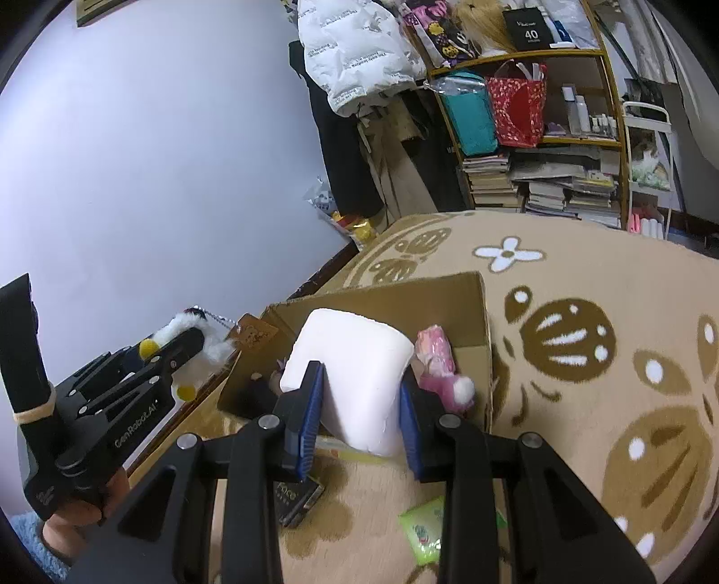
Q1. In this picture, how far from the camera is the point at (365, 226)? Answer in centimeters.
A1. 122.1

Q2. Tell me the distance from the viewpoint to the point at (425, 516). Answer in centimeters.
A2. 16.5

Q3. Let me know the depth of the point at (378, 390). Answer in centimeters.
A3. 10.3

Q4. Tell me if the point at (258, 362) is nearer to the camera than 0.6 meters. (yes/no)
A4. yes

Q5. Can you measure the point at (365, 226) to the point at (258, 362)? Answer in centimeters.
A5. 101.3

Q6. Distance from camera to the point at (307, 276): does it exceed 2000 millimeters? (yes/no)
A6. no

